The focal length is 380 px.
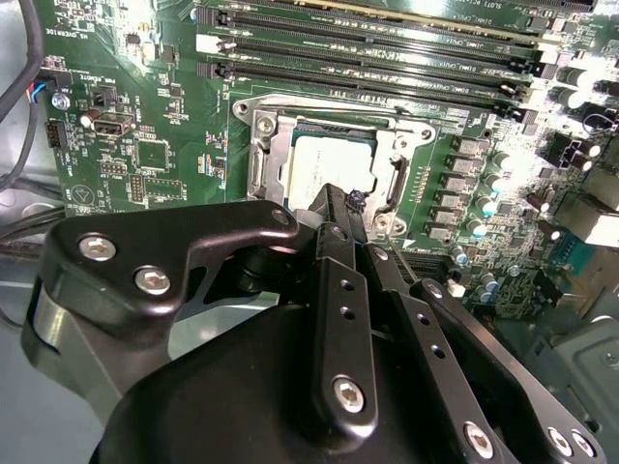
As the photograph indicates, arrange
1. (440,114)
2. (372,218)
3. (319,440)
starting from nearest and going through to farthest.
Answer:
(319,440) → (440,114) → (372,218)

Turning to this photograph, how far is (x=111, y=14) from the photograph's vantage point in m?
0.166

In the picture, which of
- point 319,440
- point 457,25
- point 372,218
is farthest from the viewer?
point 372,218

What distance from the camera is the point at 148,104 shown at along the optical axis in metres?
0.186

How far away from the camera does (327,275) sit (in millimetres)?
94

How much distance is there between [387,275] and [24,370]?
18.3 cm

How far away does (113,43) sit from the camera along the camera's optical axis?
0.565ft

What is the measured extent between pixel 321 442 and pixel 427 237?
0.600ft

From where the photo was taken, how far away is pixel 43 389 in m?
0.177

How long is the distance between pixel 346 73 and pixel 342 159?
4.0cm

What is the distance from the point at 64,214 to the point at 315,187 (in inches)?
6.07

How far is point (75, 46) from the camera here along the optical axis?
172mm

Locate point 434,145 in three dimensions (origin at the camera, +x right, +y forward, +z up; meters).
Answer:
(0.066, 0.200, 0.044)

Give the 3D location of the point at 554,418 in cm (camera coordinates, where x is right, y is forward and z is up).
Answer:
(5.3, 8.2, -4.1)

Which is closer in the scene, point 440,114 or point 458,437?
point 458,437

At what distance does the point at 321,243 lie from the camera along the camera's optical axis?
0.115 meters

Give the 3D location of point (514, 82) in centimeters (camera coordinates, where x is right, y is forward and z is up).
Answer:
(10.0, 18.3, 7.1)

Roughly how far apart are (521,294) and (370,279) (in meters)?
0.190

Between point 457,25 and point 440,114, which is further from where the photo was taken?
point 440,114

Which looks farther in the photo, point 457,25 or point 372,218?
point 372,218

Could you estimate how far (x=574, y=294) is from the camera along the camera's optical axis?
0.728 ft

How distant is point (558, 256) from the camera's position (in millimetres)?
235

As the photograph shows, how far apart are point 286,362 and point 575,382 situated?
0.194 metres
